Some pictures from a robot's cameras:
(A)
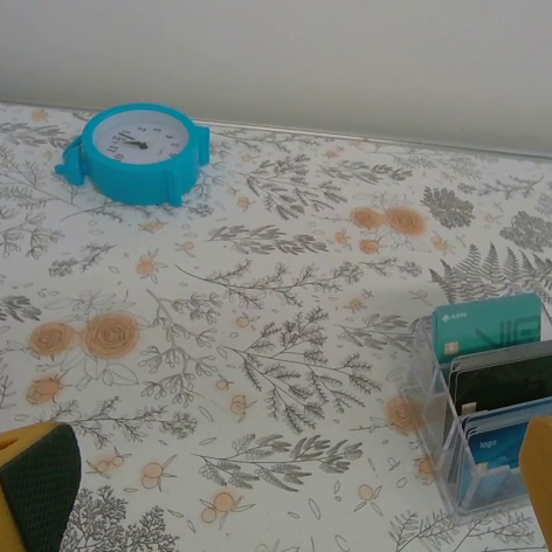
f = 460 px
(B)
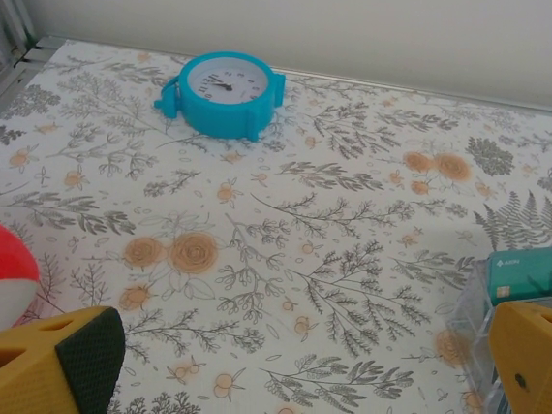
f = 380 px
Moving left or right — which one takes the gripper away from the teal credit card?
left
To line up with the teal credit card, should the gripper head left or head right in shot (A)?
right
